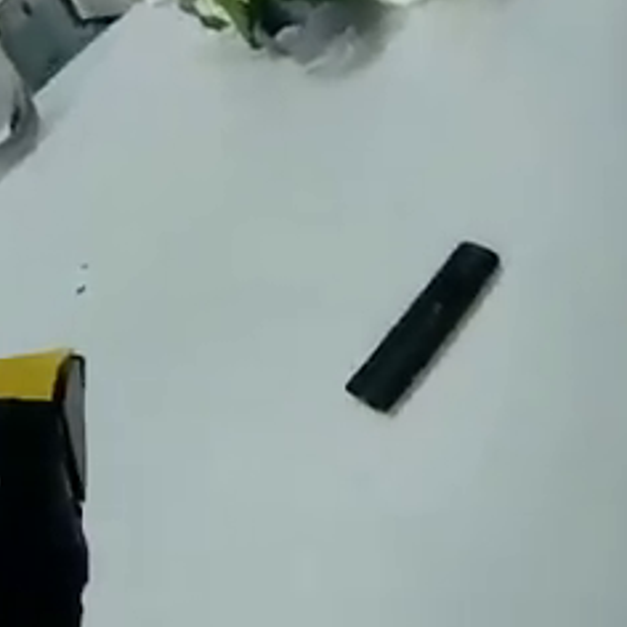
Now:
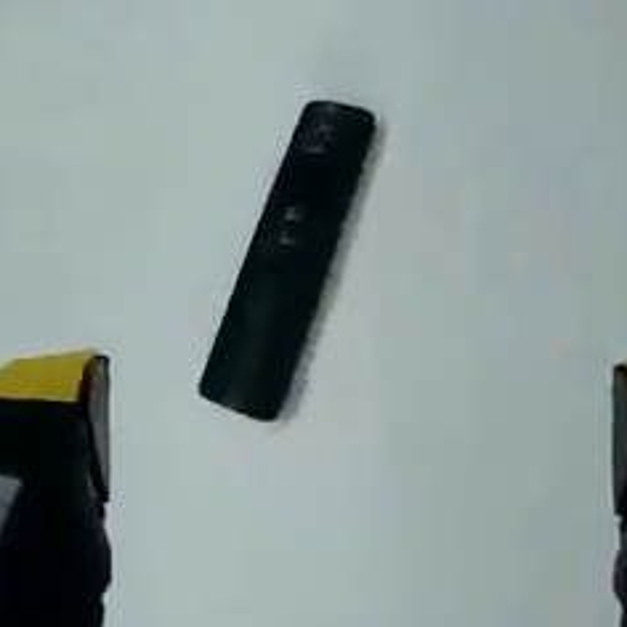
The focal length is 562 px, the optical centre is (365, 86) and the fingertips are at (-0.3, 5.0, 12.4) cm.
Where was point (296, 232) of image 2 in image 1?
[436, 317]
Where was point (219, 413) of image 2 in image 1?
[354, 405]
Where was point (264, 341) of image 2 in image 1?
[398, 368]
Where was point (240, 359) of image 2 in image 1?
[378, 375]
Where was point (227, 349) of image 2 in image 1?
[372, 368]
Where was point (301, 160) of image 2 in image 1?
[447, 276]
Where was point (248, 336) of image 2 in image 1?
[388, 364]
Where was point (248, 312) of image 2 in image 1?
[391, 352]
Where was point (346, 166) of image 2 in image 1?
[474, 283]
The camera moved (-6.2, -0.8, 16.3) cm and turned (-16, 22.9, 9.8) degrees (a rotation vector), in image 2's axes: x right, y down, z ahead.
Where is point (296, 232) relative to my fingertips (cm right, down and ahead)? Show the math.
Match in image 1: (436, 317)
Lens distortion: too large to triangulate
Depth by eye ≈ 23.9 cm
Right of the camera ≈ -3.0 cm
Down from the camera ≈ 6.4 cm
Offset = (right, down, depth) - fingertips = (-3.0, 6.4, 23.9) - (-0.3, 5.0, 12.4) = (-2.7, 1.4, 11.5) cm
If I closed now, would that point be between the fingertips? no
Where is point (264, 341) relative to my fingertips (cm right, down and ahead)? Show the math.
Match in image 1: (398, 368)
Lens distortion: too large to triangulate
Depth by eye ≈ 21.4 cm
Right of the camera ≈ -4.2 cm
Down from the camera ≈ 10.6 cm
Offset = (right, down, depth) - fingertips = (-4.2, 10.6, 21.4) - (-0.3, 5.0, 12.4) = (-3.9, 5.6, 9.0) cm
If I closed now, would that point be between the fingertips? no
